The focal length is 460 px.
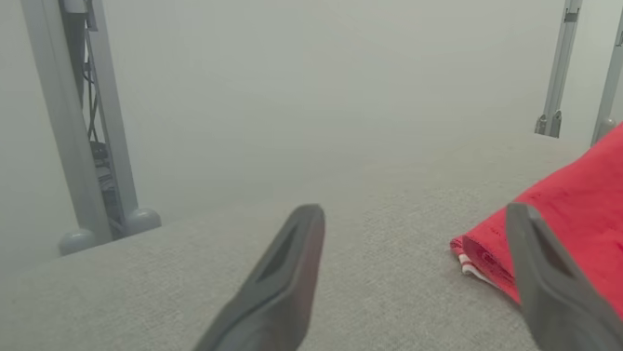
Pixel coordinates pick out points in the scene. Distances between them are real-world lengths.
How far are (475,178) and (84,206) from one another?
46.5 cm

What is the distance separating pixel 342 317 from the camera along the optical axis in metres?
0.245

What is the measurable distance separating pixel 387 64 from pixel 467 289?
579 millimetres

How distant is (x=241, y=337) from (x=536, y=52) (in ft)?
3.603

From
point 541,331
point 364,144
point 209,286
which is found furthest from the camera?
point 364,144

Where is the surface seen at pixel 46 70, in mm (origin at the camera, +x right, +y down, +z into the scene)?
(-271, -110, 549)

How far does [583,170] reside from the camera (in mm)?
252

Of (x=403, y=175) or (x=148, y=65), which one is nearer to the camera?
(x=403, y=175)

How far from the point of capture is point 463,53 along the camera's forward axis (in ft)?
2.830

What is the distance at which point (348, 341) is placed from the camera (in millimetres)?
228

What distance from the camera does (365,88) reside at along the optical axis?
30.42 inches

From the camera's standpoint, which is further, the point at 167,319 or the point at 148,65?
the point at 148,65

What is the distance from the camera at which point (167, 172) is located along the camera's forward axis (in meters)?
0.658

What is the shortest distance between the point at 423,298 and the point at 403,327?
2.8cm

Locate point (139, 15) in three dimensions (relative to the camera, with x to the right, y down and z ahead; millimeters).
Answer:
(-190, -182, 577)

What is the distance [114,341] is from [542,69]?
1062mm

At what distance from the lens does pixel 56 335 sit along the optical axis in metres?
0.255

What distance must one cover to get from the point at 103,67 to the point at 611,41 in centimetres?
100.3

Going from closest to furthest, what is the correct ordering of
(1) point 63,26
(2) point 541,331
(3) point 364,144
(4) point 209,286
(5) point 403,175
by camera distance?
(2) point 541,331 < (4) point 209,286 < (5) point 403,175 < (1) point 63,26 < (3) point 364,144

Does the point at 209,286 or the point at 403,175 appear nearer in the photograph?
the point at 209,286

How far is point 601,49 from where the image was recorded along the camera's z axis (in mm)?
963

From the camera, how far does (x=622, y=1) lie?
0.897 meters

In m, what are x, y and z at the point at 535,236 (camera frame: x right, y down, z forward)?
(0.045, 0.012, 0.085)
